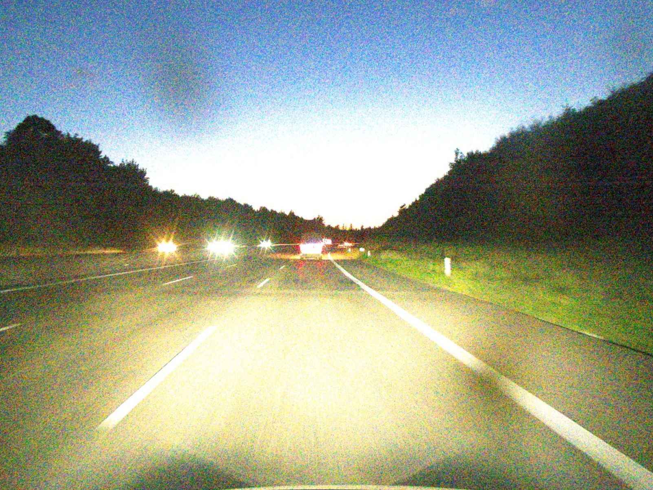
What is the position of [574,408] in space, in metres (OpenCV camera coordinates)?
(2.35, 1.48, 6.29)

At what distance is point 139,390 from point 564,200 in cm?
3046

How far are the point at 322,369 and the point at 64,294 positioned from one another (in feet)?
40.2

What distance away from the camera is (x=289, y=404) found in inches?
242

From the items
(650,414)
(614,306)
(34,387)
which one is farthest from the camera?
(614,306)

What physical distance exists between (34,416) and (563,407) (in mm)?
4743

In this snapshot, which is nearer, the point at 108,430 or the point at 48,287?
the point at 108,430

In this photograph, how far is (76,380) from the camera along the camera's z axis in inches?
277

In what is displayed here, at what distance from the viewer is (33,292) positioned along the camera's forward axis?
18.5 m

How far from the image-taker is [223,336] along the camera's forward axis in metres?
10.5

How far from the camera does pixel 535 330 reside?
38.5 feet

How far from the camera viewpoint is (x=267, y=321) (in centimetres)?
1245

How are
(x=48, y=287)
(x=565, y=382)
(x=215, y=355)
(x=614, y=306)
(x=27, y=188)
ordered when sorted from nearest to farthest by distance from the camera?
(x=565, y=382) < (x=215, y=355) < (x=614, y=306) < (x=48, y=287) < (x=27, y=188)

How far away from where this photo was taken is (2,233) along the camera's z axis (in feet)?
236

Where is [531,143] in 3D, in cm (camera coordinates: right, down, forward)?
(1483, -701, 4790)

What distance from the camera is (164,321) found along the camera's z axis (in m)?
12.3

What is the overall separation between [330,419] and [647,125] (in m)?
34.7

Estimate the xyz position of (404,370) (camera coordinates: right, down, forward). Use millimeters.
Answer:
(925, 1426, 7867)

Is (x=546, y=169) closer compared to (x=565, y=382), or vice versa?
(x=565, y=382)

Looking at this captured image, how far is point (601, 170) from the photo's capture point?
102ft

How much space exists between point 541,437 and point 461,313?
922 centimetres

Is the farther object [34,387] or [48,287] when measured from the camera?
[48,287]

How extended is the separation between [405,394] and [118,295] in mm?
12642
